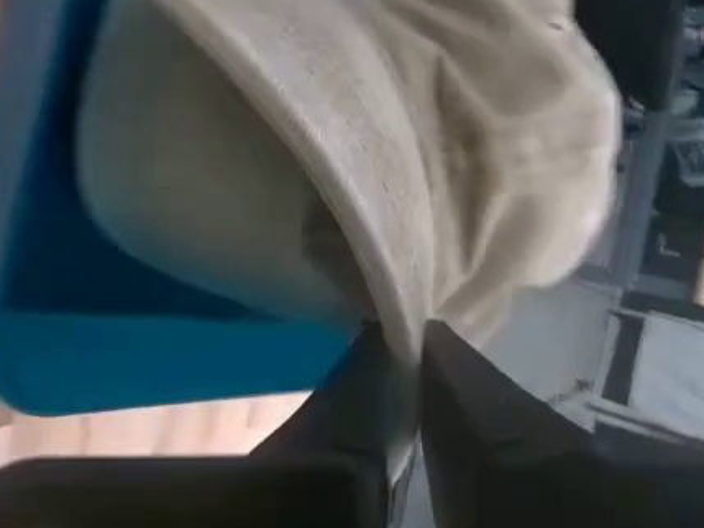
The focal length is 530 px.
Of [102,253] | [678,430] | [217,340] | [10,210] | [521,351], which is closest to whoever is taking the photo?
[10,210]

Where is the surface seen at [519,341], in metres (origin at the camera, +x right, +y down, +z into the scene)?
(0.945, 0.439, 3.013)

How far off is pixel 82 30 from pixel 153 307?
10.3cm

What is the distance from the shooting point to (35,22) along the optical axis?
6.40 inches

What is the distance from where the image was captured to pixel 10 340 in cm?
16.9

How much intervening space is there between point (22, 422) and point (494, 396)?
0.592 ft

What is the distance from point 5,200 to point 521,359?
3.185 m

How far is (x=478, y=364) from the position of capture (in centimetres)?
8.5

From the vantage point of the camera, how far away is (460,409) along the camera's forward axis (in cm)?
7.1

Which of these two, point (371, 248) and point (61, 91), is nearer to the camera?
point (371, 248)

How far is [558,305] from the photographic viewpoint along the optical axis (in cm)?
344.4

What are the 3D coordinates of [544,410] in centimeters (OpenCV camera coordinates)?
(2.5, 1.9, 6.9)

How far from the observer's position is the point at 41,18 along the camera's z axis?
0.164 metres

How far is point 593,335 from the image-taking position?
168.74 inches

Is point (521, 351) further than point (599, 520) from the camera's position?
Yes

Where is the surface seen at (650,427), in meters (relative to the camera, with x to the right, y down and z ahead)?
(2.523, 1.378, 4.493)

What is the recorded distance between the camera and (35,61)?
164 mm

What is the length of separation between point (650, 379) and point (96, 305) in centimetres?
514.0

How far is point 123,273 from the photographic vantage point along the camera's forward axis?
201mm

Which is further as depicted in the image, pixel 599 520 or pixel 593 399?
pixel 593 399

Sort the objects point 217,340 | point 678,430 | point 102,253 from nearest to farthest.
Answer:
point 102,253 → point 217,340 → point 678,430

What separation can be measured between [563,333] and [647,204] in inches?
61.21
